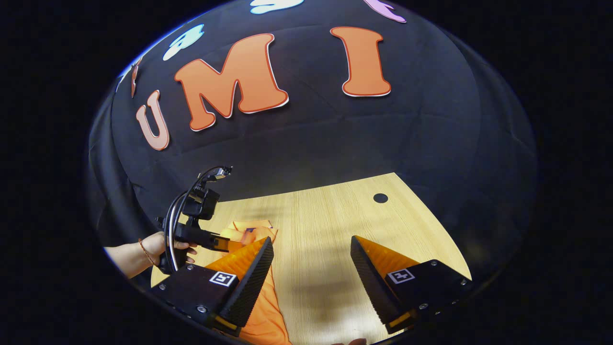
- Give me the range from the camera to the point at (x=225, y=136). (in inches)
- Around 16.5 in.
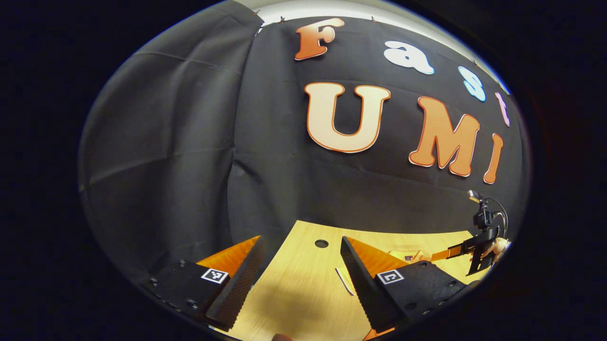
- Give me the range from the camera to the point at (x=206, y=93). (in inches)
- Around 16.3 in.
